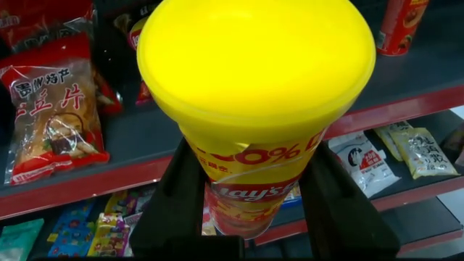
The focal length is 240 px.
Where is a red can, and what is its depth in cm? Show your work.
Location: (403, 22)
Edges: (384, 20), (415, 30)
Size in the image = √((415 − 384)² + (30 − 20)²) = 33 px
Actual size ≈ 6.4 cm
Depth = focal length × actual size / size in the image = 240 × 6.4 / 33 = 46.5 cm
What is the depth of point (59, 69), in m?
0.43
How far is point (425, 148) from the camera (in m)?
0.77
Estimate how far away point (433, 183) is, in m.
0.72
